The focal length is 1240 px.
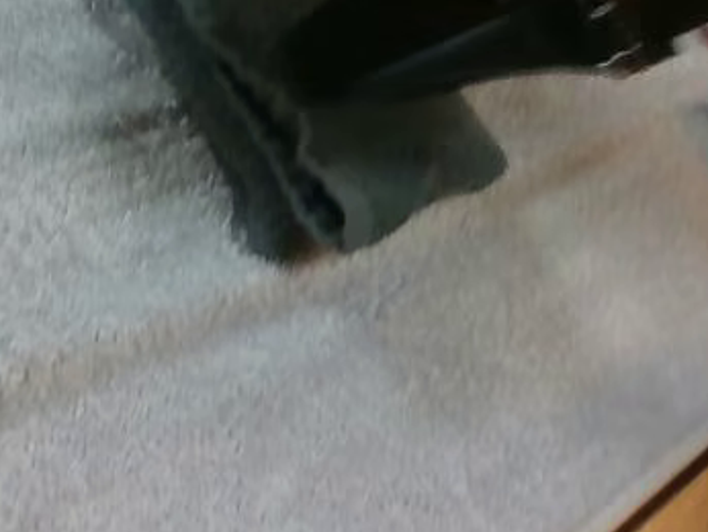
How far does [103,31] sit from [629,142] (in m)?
0.252

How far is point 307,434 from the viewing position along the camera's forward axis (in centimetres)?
39.6

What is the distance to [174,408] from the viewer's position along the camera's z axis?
0.372 meters

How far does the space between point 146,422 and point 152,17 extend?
0.129 metres

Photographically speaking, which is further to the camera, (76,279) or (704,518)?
(704,518)

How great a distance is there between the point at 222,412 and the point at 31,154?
0.097 m

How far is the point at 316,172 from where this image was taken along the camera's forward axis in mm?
383

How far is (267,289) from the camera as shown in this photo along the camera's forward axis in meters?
0.406

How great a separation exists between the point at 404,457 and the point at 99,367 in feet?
0.362

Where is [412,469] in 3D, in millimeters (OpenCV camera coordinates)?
(19, 67, 416)

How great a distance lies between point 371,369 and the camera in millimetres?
420

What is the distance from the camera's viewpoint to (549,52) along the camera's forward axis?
0.982 ft

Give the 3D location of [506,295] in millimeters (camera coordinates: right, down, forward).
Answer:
(57, 11, 472)

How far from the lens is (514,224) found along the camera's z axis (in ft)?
1.600

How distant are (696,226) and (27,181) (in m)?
0.313

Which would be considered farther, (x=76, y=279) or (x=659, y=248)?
(x=659, y=248)

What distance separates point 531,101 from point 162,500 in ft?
0.808

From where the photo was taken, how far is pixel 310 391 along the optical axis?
402 mm

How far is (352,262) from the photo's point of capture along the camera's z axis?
1.417 ft

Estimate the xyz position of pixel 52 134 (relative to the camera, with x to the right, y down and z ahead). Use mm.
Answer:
(-92, -40, 379)
